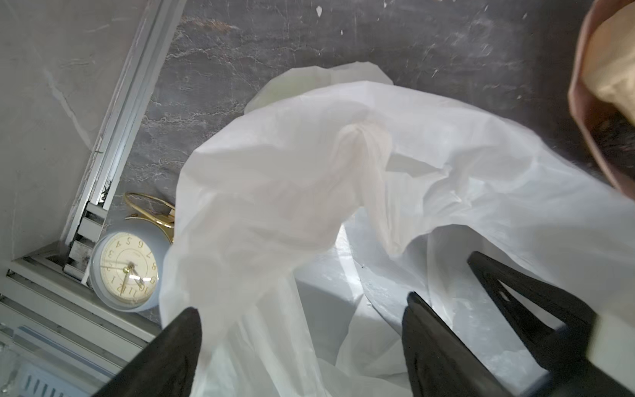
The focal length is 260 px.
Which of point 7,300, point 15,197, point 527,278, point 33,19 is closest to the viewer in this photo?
point 527,278

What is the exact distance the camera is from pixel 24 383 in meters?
0.299

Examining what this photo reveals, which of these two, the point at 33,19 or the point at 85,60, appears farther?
the point at 85,60

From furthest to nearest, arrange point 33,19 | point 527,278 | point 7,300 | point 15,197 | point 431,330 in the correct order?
point 7,300 → point 15,197 → point 33,19 → point 527,278 → point 431,330

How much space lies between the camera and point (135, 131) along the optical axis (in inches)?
11.43

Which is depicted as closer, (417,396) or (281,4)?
(417,396)

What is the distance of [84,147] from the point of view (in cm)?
32.3

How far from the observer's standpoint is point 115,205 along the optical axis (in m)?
0.291

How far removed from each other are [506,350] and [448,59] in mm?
290

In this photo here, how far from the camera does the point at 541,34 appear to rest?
0.890 ft

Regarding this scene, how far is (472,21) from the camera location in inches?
10.75

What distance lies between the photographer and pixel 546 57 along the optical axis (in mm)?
272

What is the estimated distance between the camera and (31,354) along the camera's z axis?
298 millimetres

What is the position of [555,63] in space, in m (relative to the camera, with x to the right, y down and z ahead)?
(0.245, -0.131, 0.272)

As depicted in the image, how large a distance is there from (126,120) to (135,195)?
9.5 centimetres

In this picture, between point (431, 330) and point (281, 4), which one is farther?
point (281, 4)

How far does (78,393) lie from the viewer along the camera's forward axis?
11.75 inches

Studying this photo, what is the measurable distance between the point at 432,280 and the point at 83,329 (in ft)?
1.335

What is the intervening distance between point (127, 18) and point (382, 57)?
0.328 meters

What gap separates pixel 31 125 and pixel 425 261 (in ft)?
1.475

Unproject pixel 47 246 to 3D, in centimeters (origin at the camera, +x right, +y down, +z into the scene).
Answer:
(-37.1, 6.1, 33.2)

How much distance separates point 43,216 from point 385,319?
43.9 cm

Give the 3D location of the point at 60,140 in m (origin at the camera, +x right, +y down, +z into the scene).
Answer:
(-0.316, -0.067, 0.290)
